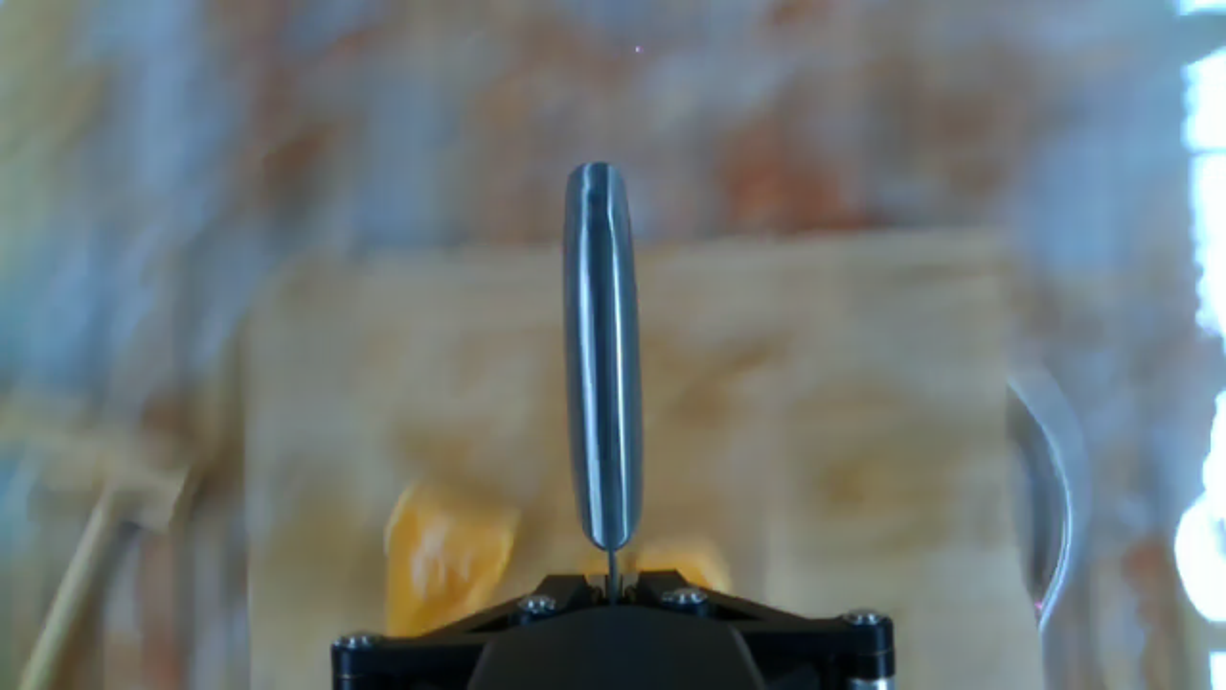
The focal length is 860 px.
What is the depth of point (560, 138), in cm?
40.8
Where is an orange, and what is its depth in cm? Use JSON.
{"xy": [449, 535], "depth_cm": 35.6}
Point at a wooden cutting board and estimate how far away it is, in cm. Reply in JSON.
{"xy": [828, 457], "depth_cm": 37.8}
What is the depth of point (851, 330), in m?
0.384
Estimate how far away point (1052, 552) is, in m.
0.392
